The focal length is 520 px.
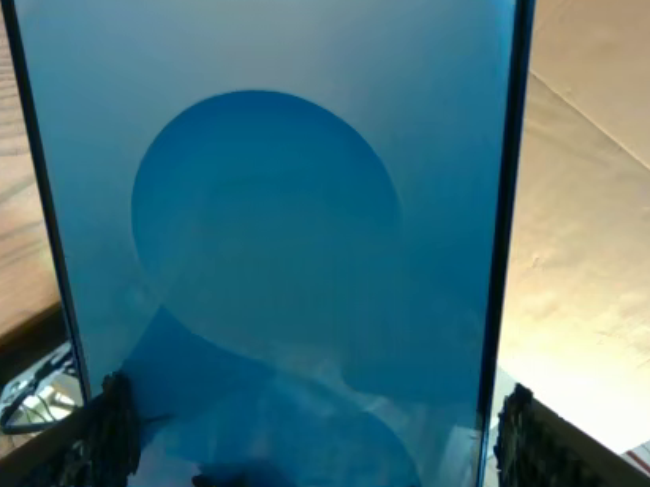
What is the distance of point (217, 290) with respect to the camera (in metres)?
0.09

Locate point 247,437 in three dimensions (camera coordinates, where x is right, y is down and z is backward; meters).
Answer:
(-0.014, 0.036, -0.095)

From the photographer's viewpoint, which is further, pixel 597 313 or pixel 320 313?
pixel 597 313

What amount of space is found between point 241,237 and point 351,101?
2.7 centimetres

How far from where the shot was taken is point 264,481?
0.319ft

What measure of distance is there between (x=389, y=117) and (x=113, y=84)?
4.2 cm

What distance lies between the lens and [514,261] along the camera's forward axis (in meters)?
0.88

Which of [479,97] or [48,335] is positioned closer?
[479,97]

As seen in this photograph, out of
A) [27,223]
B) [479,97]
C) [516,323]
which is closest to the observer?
[479,97]

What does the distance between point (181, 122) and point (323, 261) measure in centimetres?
3.1

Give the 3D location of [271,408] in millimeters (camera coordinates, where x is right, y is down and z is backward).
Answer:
(-10, 30, -92)

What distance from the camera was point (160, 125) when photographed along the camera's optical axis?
0.256 ft

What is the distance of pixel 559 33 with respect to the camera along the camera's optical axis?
725mm

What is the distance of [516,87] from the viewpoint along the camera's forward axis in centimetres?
7.1

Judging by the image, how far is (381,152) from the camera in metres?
0.08

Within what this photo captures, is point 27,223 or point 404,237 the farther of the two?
point 27,223

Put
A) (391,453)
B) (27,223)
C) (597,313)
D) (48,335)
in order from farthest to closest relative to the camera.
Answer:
(597,313) → (48,335) → (27,223) → (391,453)

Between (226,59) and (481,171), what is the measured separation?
0.04 meters

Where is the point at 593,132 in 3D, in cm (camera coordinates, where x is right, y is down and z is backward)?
(39.8, -16.5, -75.7)

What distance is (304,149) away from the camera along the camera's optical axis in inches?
3.04

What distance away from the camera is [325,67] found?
7.3cm
